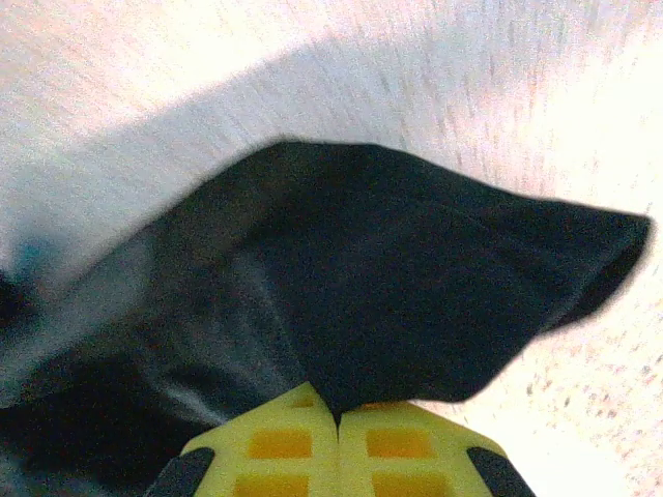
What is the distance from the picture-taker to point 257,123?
23.6 cm

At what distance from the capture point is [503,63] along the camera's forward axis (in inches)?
7.12

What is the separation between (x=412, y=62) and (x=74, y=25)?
253 millimetres

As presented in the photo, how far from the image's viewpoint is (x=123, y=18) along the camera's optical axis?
0.881ft

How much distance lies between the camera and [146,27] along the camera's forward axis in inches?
10.28

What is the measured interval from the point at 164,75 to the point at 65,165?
118 millimetres

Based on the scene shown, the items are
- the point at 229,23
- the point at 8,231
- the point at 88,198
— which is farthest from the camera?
the point at 8,231

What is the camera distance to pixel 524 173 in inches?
7.18

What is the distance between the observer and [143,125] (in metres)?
0.27

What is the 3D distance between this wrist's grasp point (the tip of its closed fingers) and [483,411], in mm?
139

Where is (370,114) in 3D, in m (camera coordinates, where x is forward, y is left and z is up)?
(0.208, -0.019, 0.071)

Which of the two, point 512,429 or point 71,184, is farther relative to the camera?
point 71,184

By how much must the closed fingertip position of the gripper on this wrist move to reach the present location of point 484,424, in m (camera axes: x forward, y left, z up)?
(0.109, -0.074, -0.051)

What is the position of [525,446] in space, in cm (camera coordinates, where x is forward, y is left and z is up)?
(19.5, -9.3, -9.4)

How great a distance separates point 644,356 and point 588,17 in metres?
0.14

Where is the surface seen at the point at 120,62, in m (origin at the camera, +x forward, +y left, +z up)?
(0.274, 0.145, 0.130)

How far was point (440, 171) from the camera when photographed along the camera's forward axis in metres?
0.19

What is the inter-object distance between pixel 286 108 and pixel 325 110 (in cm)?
2.4

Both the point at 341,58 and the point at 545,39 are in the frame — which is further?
the point at 341,58

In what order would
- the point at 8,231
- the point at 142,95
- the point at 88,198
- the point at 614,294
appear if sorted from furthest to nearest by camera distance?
the point at 8,231 → the point at 88,198 → the point at 142,95 → the point at 614,294

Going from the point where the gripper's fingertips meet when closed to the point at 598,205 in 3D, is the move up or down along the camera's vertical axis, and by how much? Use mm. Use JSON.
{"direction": "up", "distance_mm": 55}

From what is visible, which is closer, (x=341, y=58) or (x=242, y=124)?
(x=341, y=58)

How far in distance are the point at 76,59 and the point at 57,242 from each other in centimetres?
14.0

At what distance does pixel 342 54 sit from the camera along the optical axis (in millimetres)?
211

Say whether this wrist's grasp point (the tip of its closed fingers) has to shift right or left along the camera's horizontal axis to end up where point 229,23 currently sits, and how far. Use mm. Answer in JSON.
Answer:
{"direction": "left", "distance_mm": 62}

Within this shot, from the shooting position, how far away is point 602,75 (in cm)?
16.7

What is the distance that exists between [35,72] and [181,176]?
0.17 meters
